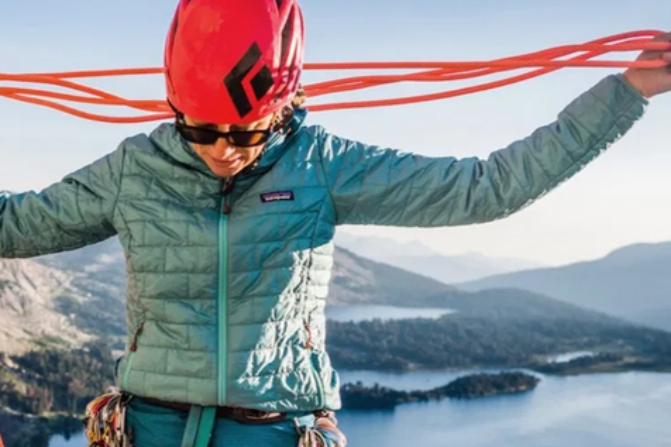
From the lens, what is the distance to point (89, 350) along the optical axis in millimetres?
57790

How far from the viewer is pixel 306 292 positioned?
2.33 m

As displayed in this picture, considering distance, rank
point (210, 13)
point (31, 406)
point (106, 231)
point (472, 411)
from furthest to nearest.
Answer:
point (472, 411)
point (31, 406)
point (106, 231)
point (210, 13)

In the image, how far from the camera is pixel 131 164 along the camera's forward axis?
2326mm

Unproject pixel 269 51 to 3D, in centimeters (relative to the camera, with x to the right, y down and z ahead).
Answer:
(-19, -49, 207)

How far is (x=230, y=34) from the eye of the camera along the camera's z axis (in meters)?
2.02

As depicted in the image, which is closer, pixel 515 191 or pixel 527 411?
pixel 515 191

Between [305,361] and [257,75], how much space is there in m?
0.90

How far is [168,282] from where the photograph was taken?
2.24m

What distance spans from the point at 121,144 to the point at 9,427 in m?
46.1

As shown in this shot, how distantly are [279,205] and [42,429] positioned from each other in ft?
150

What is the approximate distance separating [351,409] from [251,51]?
5296 cm

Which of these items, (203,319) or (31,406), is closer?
(203,319)

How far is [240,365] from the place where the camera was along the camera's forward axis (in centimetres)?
219

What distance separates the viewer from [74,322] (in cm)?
6188

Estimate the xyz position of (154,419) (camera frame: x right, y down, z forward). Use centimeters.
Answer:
(-58, 63, 233)

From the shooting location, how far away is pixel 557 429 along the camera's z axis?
59.2 m

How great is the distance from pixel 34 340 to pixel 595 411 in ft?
153

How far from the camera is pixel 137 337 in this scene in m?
2.34

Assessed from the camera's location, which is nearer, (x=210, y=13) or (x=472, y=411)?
(x=210, y=13)

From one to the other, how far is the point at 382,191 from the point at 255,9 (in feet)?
2.19

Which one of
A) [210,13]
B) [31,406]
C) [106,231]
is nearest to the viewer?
[210,13]

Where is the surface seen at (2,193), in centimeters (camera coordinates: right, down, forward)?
(-119, -11, 255)
